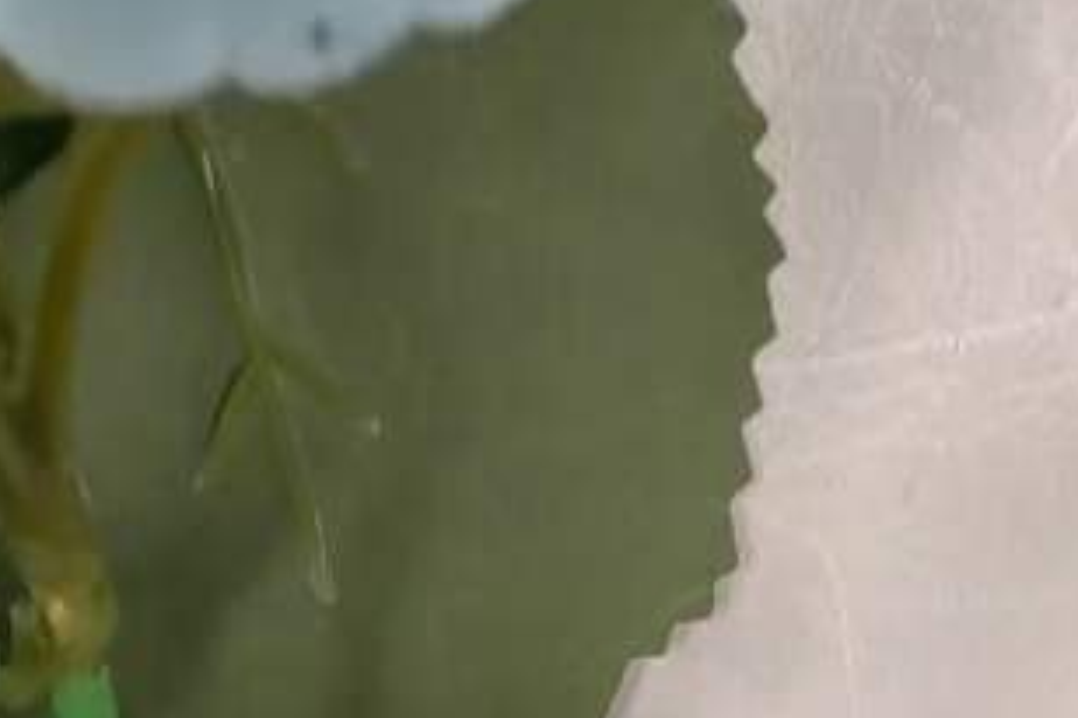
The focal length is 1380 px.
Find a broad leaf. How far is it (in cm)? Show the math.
Location: (554, 288)
Opposite edges: (95, 498), (755, 388)
Size in pixels = sqrt((755 - 95)^2 + (498 - 388)^2) = 669 px
Physical size ≈ 5.4 cm
Depth = focal length * physical size / size in pixels = 1380 * 5.4 / 669 = 11.1 cm
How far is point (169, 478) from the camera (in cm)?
11.2
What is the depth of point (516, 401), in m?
0.11
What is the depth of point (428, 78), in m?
0.10
